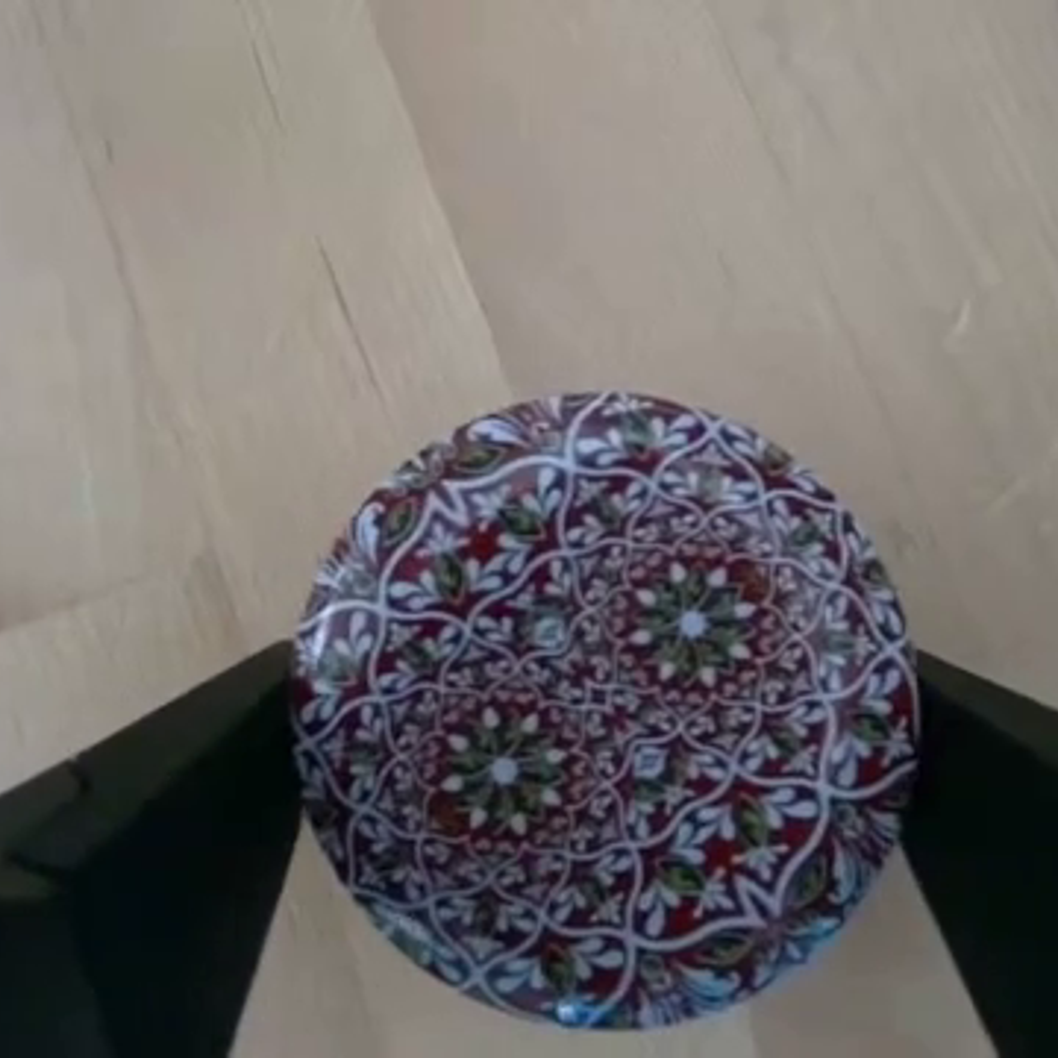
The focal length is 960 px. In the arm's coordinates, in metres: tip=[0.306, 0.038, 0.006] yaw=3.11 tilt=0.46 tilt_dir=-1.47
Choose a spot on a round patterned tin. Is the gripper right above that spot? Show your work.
Round patterned tin: at (603, 709)
Where the gripper would land: (604, 686)
Error right in the image ≈ 0.000 m
Error up in the image ≈ -0.001 m
Image right, in the arm's axes = (cos(yaw), sin(yaw)) = (cos(3.11), sin(3.11)) = (-1.000, 0.032)
Image up, in the arm's axes = (-sin(yaw), cos(yaw)) = (-0.032, -1.000)
Move = error right × image right + error up × image up = 0.000 × (-1.000, 0.032) + (-0.001) × (-0.032, -1.000) = (0.000, 0.001) m
Goal = tip + move = (0.306, 0.038) + (0.000, 0.001) = (0.306, 0.039) m
Distance to move = √(0.000² + 0.001²) = 0.001 m
Lined up (within 0.02 m)? 0.001 < 0.02, so yes
